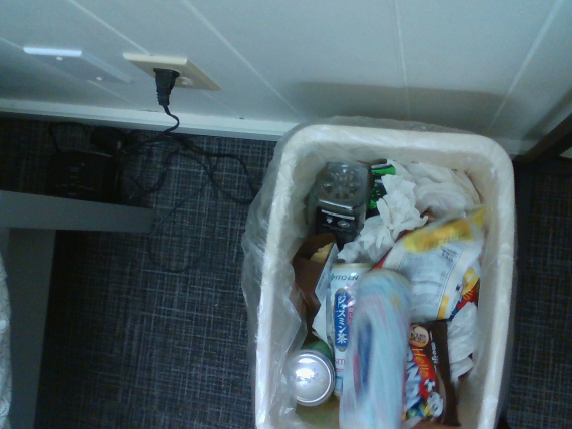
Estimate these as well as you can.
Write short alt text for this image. A full wastebasket on a dark carpet near a wall outlet.
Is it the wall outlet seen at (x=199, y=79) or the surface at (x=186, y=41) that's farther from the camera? wall outlet seen at (x=199, y=79)
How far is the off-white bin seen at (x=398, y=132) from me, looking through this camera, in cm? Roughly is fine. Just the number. 65
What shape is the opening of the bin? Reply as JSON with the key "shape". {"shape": "rectangle with rounded corners"}
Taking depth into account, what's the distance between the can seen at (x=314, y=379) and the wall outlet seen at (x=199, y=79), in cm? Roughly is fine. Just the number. 39
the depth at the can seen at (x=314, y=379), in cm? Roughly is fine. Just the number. 70
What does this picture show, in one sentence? It looks down on a lined trash bin full of drink containers, wrappers and crumpled paper, standing on dark carpet beside a wall with a plugged-in cord.
